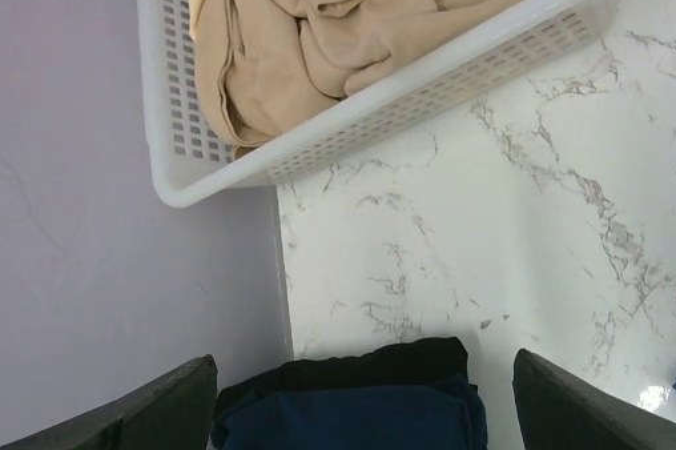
The way the white slotted plastic basket at pixel x=190, y=141 must go, vertically in the frame, to land at the beige cloth at pixel x=285, y=48 is up.
The sideways direction that takes the gripper toward the beige cloth at pixel x=285, y=48 is left.
In order to be centred horizontally, the white slotted plastic basket at pixel x=190, y=141 would have to be shifted to the right.
